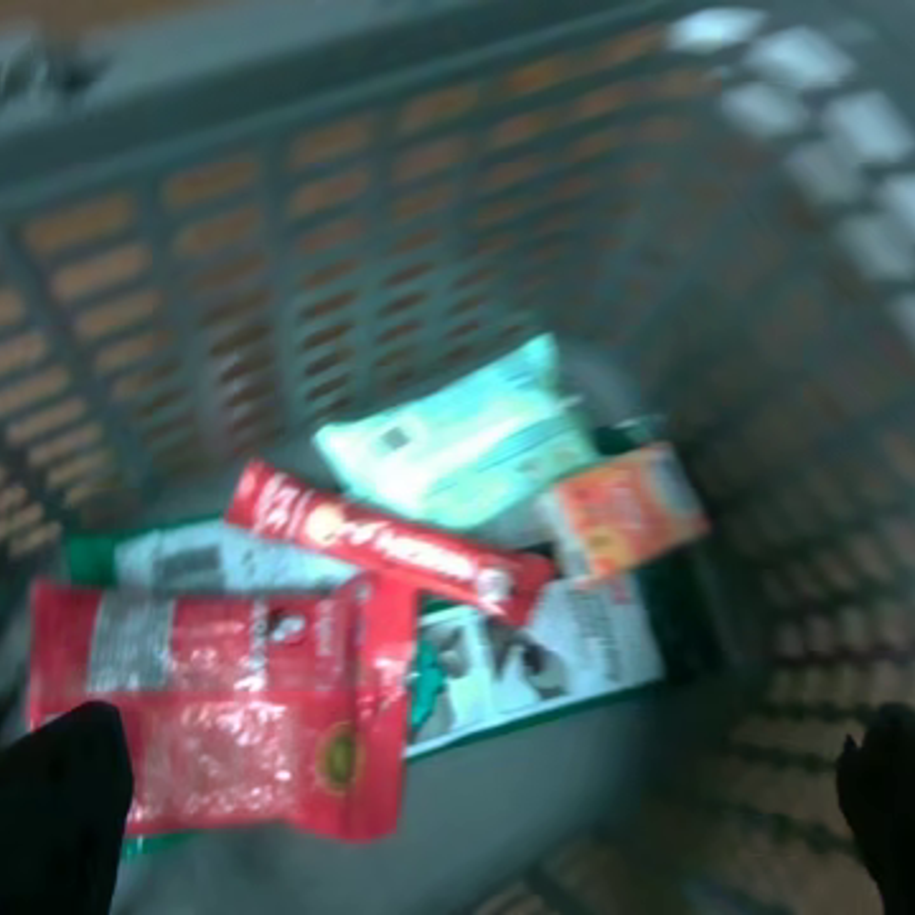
Operator: If a divider were set up midway between the red Original packet at (250, 682) and the red Nescafe stick pack at (486, 575), which compartment would the red Nescafe stick pack at (486, 575) end up in, from the camera's view: left or right?
Robot: Right.
Operator: Counting sideways only, which of the red Nescafe stick pack at (486, 575) or the red Original packet at (250, 682) sits farther from the left side of the frame?
Robot: The red Nescafe stick pack.
